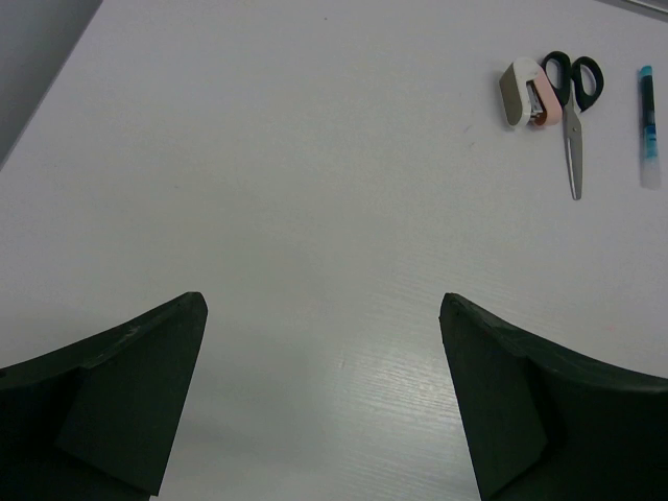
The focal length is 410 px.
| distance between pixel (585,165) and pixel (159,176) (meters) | 0.37 |
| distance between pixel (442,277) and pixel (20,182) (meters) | 0.33 |
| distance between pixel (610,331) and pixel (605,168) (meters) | 0.15 |
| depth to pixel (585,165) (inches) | 15 |
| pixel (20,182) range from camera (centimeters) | 30 |
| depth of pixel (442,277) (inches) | 13 |
